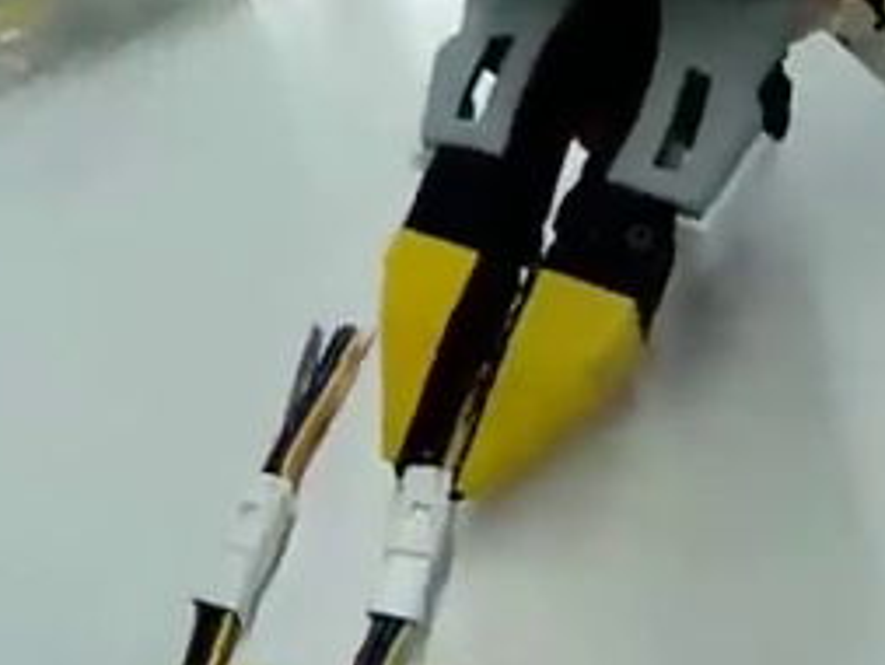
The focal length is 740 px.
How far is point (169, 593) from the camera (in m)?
0.150
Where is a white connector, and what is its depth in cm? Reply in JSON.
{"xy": [418, 540], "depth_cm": 14.2}
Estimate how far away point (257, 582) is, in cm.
14.5
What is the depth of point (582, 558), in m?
0.141
